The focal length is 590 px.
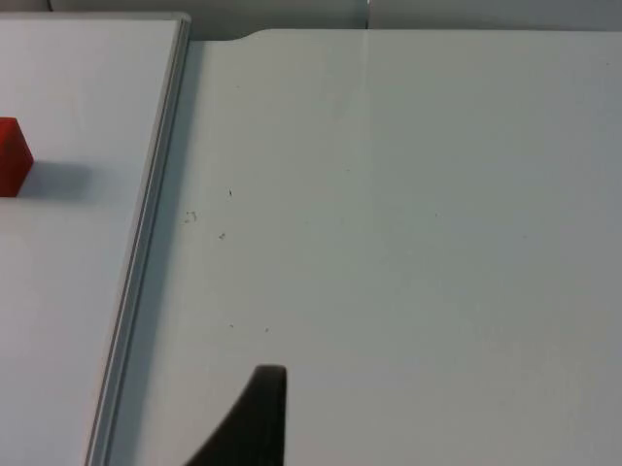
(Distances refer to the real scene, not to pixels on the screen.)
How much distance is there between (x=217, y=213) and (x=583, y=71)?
44.1 cm

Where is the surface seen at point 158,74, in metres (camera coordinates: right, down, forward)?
(-0.163, -0.190, 0.642)

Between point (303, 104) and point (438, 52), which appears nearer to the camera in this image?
point (303, 104)

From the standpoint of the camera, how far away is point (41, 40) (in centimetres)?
68.5

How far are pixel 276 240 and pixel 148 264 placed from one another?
4.19 inches

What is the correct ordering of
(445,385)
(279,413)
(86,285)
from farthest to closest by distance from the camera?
(86,285) > (445,385) > (279,413)

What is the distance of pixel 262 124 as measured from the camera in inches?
23.61

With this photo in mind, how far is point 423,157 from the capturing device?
0.568 metres

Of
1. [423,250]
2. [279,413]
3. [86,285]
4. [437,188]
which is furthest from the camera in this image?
[437,188]

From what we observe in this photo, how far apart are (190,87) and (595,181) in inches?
16.33

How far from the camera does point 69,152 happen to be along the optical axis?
55.9 centimetres

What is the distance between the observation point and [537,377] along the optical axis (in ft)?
1.373

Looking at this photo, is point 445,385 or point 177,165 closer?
point 445,385

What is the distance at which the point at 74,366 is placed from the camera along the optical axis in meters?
0.416

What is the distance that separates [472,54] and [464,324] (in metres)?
0.374

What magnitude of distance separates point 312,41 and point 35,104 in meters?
0.312

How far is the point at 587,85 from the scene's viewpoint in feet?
2.112

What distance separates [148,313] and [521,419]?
27.7 cm

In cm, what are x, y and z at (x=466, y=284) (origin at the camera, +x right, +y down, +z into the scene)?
(12.3, 2.8, 47.0)

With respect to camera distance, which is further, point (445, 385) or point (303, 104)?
point (303, 104)

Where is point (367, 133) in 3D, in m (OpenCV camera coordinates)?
(0.058, -0.116, 0.591)

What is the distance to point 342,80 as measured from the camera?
0.651 meters

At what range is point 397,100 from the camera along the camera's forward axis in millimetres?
627
